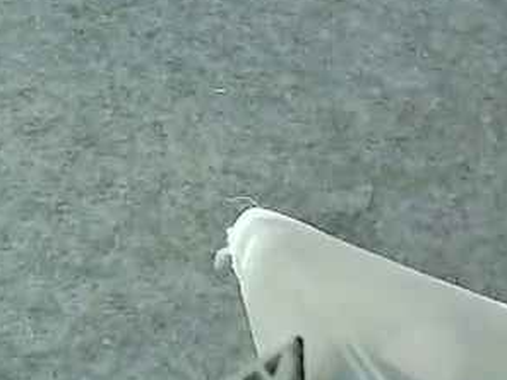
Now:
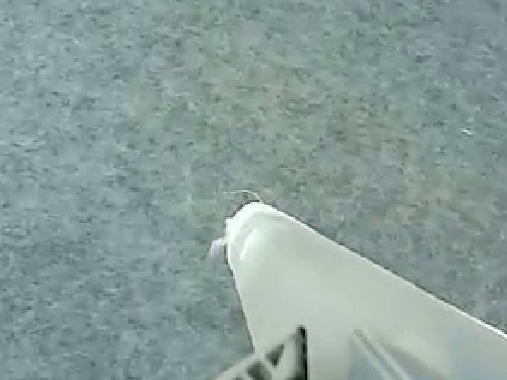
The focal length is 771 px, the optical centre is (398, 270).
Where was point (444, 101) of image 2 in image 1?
[188, 68]
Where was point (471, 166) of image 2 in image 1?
[236, 123]
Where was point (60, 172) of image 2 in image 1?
out of view
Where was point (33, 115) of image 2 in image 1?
out of view
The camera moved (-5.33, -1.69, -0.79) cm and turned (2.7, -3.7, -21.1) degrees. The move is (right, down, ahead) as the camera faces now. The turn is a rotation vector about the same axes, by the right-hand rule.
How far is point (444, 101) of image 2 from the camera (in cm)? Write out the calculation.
Same point in image 1: (188, 68)
Lens distortion: small
With the camera's turn undone = (188, 68) rotated by (-2.7, 3.7, 21.1) degrees = (319, 57)
Parallax in x = 319 − 444 = -125 px
Pixels from centre = 319 − 398 = -79 px
Depth = (focal length × move right − pixels from centre × move ahead) / parallax = (771 × (-5.33) − (-79) × (-0.79)) / (-125) = (-4109.43 − 62.41) / (-125) = -4171.84 / (-125) = 33.4 cm
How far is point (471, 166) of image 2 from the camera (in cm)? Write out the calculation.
Same point in image 1: (236, 123)
Lens distortion: small
With the camera's turn undone = (236, 123) rotated by (-2.7, 3.7, 21.1) degrees = (343, 122)
Parallax in x = 343 − 471 = -128 px
Pixels from centre = 343 − 398 = -55 px
Depth = (focal length × move right − pixels from centre × move ahead) / parallax = (771 × (-5.33) − (-55) × (-0.79)) / (-128) = (-4109.43 − 43.45) / (-128) = -4152.88 / (-128) = 32.4 cm
